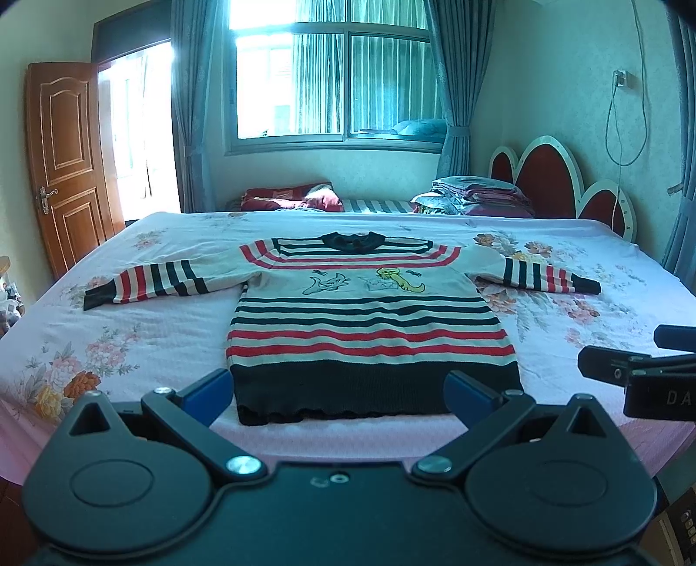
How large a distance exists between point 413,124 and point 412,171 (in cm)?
40.9

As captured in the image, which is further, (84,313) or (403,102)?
(403,102)

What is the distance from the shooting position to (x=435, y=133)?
2298 millimetres

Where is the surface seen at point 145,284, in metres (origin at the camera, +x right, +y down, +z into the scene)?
(-0.402, -0.023, 0.581)

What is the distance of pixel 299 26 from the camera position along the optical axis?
173.0 centimetres

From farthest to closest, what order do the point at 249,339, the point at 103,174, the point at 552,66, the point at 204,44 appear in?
the point at 103,174 > the point at 204,44 > the point at 552,66 > the point at 249,339

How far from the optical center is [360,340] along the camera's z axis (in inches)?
18.33

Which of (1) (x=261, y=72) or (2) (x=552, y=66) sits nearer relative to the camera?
(2) (x=552, y=66)

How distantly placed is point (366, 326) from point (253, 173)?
2.053m

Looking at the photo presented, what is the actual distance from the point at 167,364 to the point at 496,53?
2.743 m

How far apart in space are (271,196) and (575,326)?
6.378 ft

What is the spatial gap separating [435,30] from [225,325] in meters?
2.412

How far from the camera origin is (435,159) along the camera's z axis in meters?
2.238

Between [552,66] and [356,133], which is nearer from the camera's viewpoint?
[552,66]

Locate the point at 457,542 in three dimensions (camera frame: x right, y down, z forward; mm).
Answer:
(19, 40, 39)

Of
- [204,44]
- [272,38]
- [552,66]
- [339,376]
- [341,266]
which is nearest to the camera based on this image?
[339,376]

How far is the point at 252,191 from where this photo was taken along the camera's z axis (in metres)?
2.110

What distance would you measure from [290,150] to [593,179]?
196.7cm

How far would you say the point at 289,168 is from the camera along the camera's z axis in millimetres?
2208

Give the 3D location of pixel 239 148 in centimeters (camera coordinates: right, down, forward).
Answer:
(-74.2, -108.0, 213.2)

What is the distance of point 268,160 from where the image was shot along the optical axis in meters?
2.167

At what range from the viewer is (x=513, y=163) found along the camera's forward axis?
188.9cm

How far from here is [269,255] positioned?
712 millimetres
